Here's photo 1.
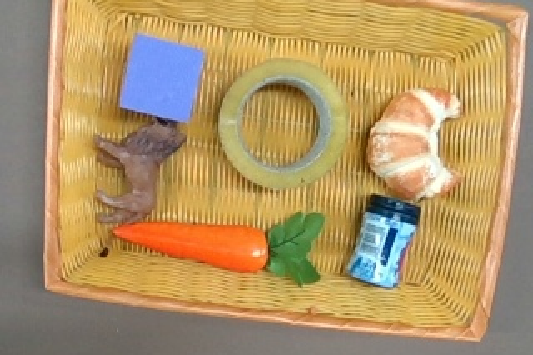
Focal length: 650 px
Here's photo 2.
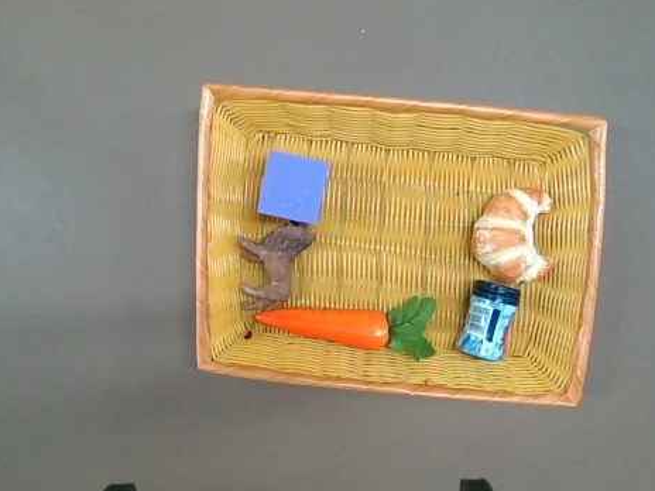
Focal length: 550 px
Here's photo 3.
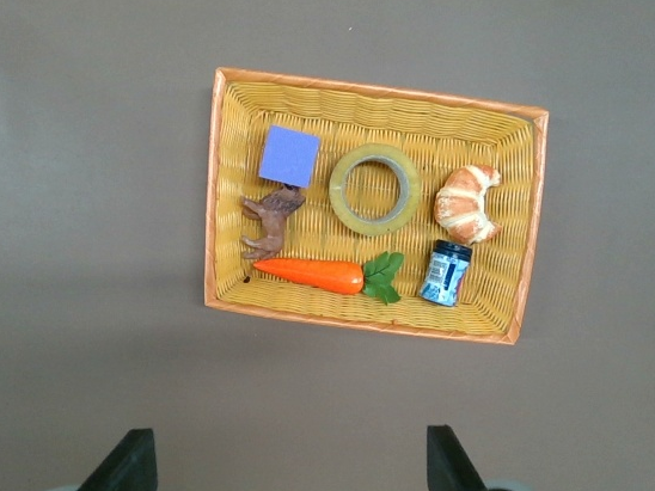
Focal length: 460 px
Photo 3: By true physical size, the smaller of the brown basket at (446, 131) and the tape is the tape.
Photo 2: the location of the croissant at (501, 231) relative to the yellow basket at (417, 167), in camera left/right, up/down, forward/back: 80 mm right, 73 mm down and 36 mm back
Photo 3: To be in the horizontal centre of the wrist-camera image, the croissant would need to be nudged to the left.
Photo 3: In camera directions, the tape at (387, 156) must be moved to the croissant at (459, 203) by 89 mm right, 57 mm down and 7 mm forward.
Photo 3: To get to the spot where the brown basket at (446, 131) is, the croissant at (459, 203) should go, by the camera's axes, 11 mm left, 94 mm up and 20 mm forward.
